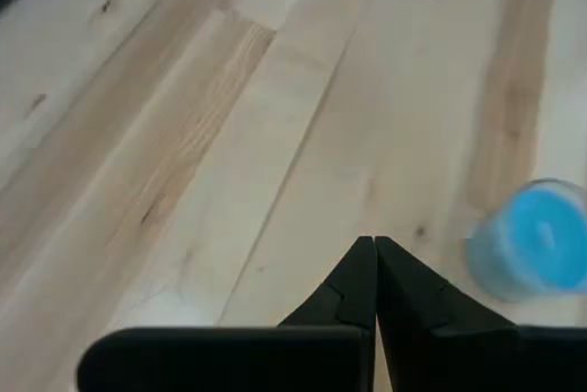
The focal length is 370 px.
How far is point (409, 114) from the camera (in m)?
0.22
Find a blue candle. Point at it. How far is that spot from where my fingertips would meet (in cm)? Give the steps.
Where the fingertips would meet: pixel (376, 256), depth: about 11.0 cm
Blue candle: pixel (534, 246), depth: about 15.9 cm
Ahead = object depth - fingertip depth = 15.9 - 11.0 = 4.9 cm
Right of the fingertips: about 7.4 cm
Down from the fingertips: about 0.5 cm
Distance = sqrt(ahead^2 + right^2 + down^2) = sqrt(4.9^2 + 7.4^2 + 0.5^2) = 8.9 cm
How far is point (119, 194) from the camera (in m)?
0.18
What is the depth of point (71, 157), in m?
0.18
